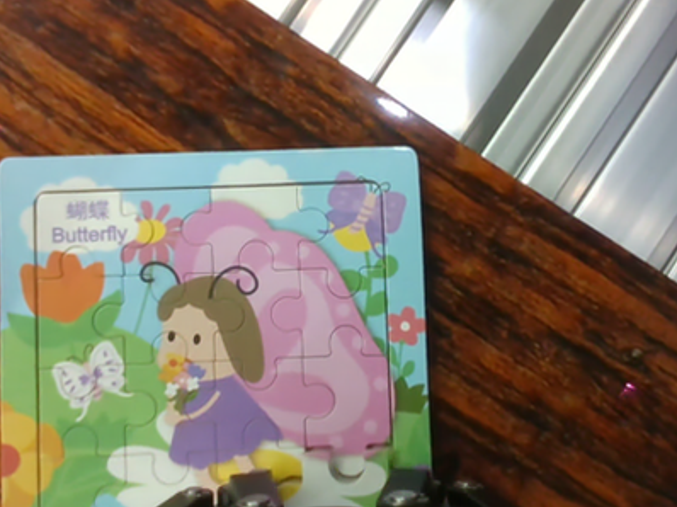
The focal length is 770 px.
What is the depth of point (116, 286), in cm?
27.0
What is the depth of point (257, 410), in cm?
26.8
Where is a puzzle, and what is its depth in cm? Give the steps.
Pixel: (211, 283)
Edge pixels: (3, 368), (426, 356)
Apparent span = √((426 - 3)² + (368 - 356)²) = 423 px
Real span ≈ 14.8 cm
Distance = focal length · real span / apparent span = 770 · 14.8 / 423 = 26.9 cm
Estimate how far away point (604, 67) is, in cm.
28.6
